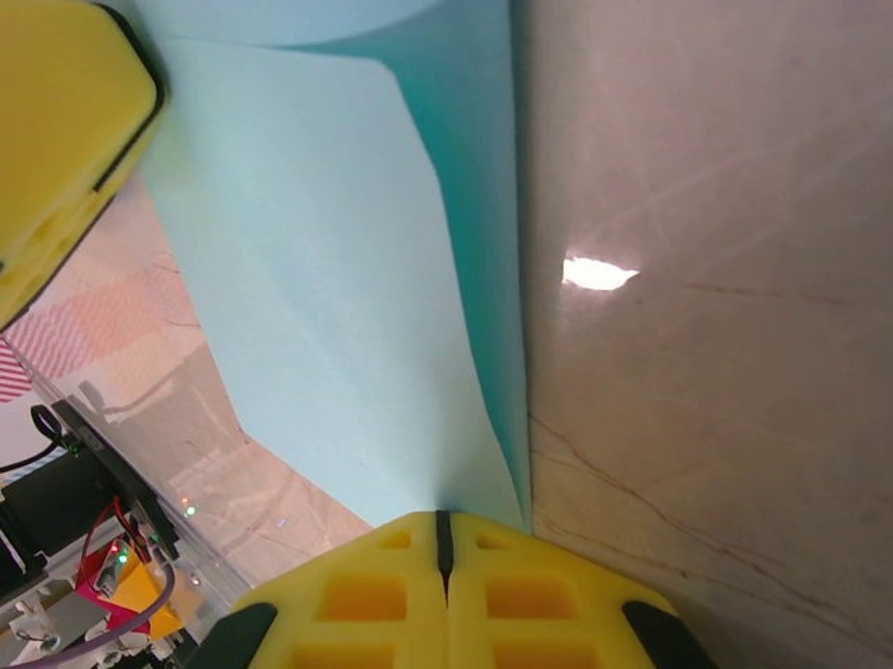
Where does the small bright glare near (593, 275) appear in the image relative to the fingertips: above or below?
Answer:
above
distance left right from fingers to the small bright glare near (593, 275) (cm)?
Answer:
1.3cm right
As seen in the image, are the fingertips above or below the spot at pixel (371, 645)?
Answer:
above
